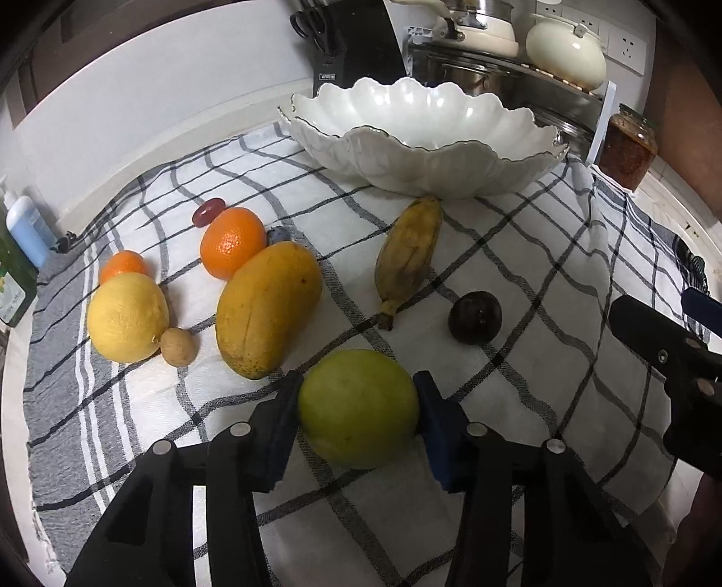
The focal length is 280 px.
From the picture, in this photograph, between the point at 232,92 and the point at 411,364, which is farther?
the point at 232,92

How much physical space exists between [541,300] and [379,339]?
0.371ft

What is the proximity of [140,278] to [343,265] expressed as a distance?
0.13m

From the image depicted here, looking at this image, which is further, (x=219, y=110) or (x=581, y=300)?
(x=219, y=110)

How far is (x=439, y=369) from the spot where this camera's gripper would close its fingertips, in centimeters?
4.2

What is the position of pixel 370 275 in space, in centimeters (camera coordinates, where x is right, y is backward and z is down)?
(0.8, -17.2, -1.9)

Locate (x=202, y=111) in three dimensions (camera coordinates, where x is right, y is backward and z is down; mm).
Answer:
(-255, -318, -319)

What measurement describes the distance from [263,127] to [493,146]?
313 millimetres

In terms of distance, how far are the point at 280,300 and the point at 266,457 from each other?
0.08 metres

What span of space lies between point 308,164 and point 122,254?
0.669 ft

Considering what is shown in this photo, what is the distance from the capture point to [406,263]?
149 mm

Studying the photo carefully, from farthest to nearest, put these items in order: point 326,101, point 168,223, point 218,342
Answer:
point 326,101 > point 168,223 > point 218,342

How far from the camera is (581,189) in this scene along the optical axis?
229 millimetres

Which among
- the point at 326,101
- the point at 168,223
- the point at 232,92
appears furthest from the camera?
the point at 232,92

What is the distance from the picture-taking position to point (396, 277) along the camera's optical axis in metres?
0.15

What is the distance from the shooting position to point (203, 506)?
0.09m

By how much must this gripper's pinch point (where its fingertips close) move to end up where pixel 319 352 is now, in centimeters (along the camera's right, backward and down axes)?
(-2.0, -1.3, -1.1)

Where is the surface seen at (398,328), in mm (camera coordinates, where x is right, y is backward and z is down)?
(22, -150, 12)

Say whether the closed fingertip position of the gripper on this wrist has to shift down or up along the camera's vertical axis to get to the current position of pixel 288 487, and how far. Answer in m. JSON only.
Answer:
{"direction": "down", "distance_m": 0.047}

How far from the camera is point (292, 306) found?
0.13 metres

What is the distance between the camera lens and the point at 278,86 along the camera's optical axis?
1.196 ft

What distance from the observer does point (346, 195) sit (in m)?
0.23

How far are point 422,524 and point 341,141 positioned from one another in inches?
8.64

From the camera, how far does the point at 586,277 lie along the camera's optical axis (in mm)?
164

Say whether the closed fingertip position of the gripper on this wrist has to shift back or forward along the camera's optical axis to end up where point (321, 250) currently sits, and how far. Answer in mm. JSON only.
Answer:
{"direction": "forward", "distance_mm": 56}

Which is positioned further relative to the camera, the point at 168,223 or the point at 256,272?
the point at 168,223

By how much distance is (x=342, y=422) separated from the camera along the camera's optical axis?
0.09 metres
